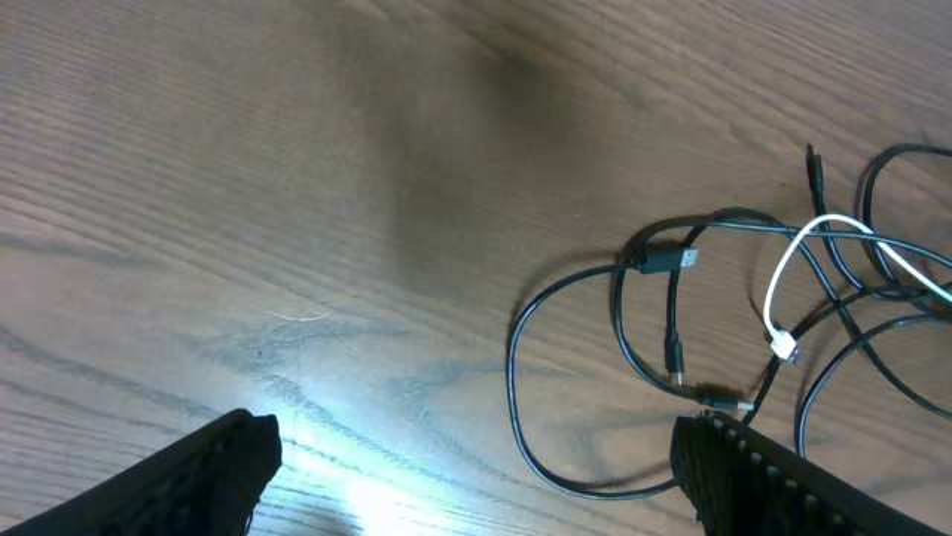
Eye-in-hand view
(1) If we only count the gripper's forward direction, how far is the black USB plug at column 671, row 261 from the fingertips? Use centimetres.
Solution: Approx. 21.7cm.
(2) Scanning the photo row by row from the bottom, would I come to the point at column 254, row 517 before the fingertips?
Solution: Yes.
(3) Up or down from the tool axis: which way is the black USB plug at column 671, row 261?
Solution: Down.
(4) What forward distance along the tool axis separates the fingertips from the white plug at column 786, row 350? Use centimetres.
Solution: Approx. 20.2cm.
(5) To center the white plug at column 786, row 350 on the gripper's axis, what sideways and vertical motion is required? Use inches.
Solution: 8.3in to the right; 4.9in down.
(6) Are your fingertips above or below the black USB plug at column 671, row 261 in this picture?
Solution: Below.
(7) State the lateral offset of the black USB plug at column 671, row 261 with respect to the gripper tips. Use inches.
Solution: 5.0in to the right.
